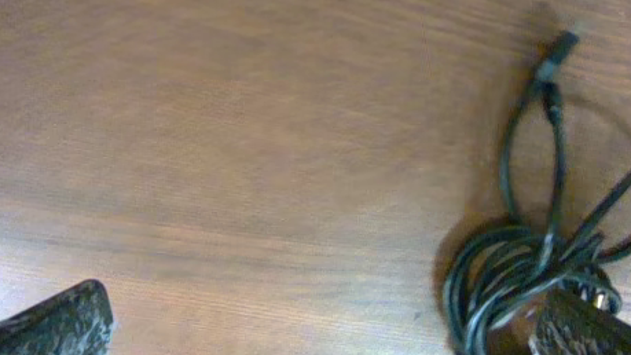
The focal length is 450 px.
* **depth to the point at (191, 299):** 27.2 centimeters
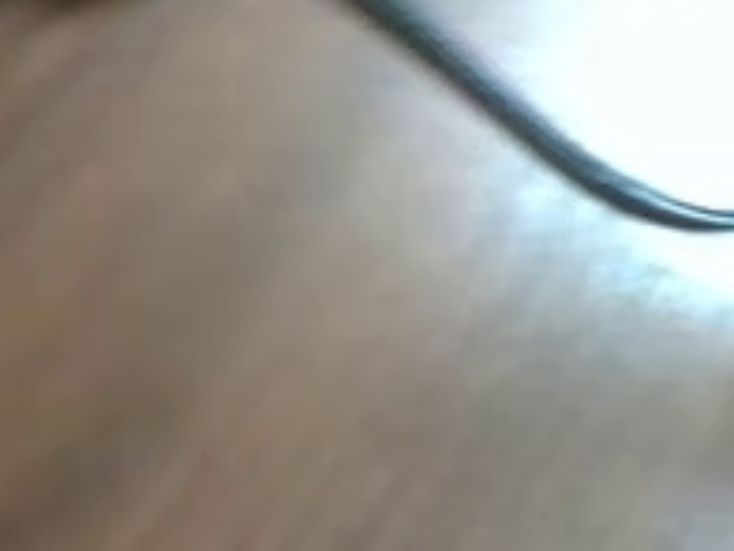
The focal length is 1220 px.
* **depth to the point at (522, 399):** 28.9 centimeters
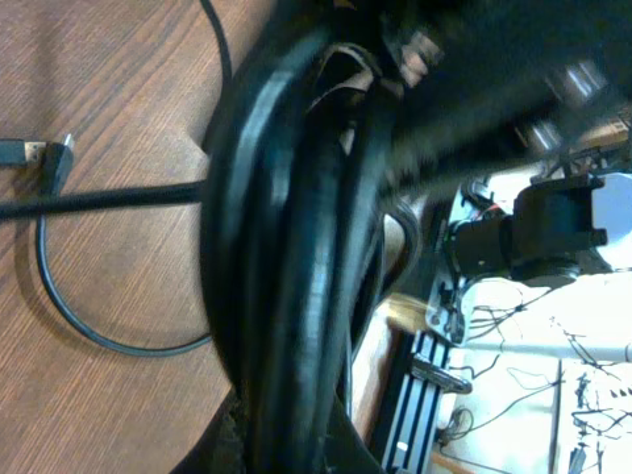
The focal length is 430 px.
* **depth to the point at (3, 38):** 26.2 centimeters
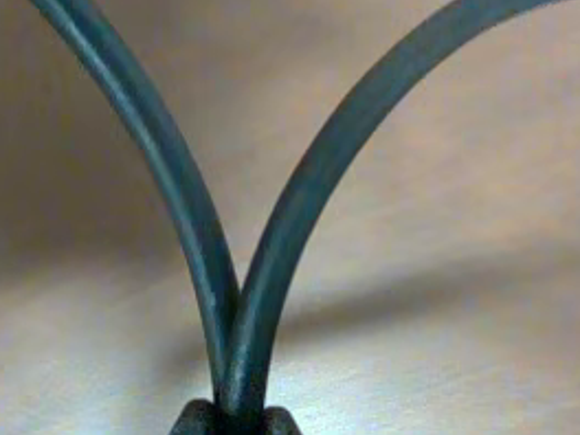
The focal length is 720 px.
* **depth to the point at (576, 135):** 14.2 centimeters
